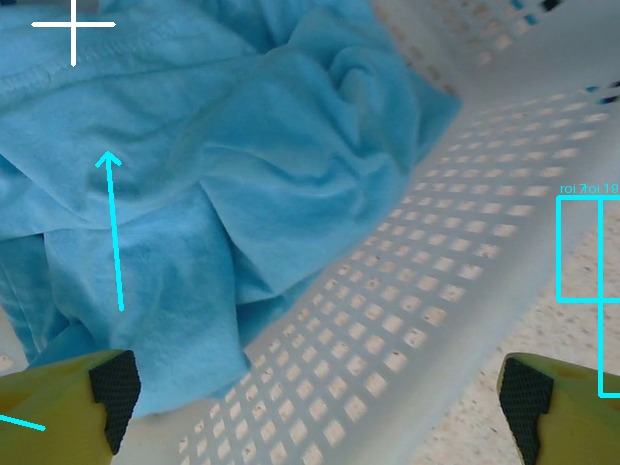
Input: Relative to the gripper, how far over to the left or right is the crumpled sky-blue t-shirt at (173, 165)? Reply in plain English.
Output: For the crumpled sky-blue t-shirt at (173, 165): 2.0 inches to the left.
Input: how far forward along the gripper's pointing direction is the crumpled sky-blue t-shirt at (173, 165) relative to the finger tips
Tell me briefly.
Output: It's 2.5 inches.
